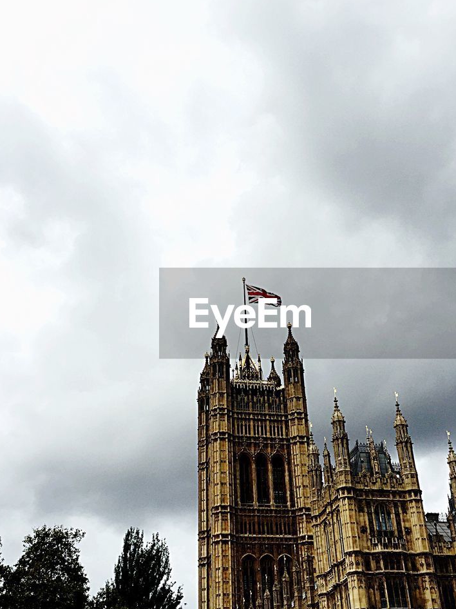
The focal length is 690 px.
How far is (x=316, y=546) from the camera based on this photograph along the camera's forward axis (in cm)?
5550

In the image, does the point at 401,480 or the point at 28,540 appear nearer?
the point at 28,540

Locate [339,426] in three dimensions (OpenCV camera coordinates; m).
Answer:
(9.00, 9.81, 55.16)

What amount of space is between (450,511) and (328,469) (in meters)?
17.3

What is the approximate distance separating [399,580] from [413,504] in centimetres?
584

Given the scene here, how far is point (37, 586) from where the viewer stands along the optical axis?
119 ft

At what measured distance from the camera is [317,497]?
56544 millimetres

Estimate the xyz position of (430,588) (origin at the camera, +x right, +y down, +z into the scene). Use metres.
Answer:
(14.60, 20.47, 49.04)

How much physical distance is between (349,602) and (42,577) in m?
22.7

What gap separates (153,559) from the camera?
55417mm

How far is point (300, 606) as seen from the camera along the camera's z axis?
58798 millimetres

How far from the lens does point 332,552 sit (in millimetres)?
52664

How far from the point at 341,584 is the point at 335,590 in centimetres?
145

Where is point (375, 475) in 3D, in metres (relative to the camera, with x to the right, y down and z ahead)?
(11.44, 13.32, 53.15)

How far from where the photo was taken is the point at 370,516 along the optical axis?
51.5 metres

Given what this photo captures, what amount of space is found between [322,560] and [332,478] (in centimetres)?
664

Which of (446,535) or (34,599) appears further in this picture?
(446,535)

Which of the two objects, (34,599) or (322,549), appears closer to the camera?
(34,599)

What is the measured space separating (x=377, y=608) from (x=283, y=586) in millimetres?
23521

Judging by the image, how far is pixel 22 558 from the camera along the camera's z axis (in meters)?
37.8

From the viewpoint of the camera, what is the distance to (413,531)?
5142 centimetres
